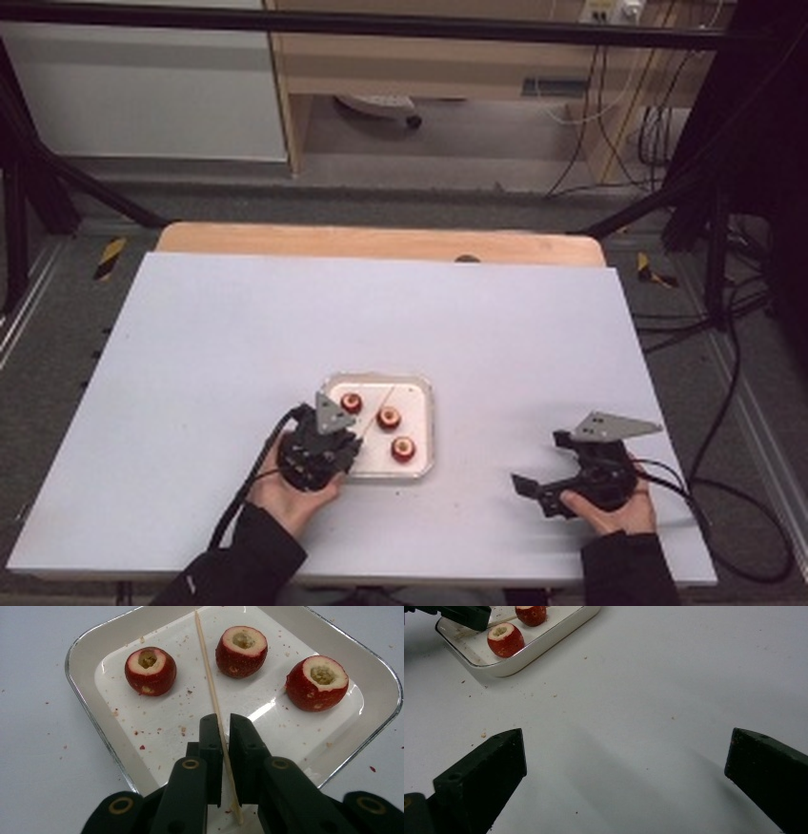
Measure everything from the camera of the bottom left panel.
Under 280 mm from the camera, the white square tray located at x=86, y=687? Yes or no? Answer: Yes.
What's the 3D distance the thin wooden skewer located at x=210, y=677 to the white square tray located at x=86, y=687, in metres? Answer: Close to 0.074 m.
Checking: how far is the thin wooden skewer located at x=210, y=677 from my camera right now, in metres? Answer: 0.130 m.
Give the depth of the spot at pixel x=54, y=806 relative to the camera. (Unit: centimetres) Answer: 10.3 cm.
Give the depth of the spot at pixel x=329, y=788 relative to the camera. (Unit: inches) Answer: 4.2 in or so.
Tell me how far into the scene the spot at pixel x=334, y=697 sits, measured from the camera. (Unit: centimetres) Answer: 10.8 cm or so.
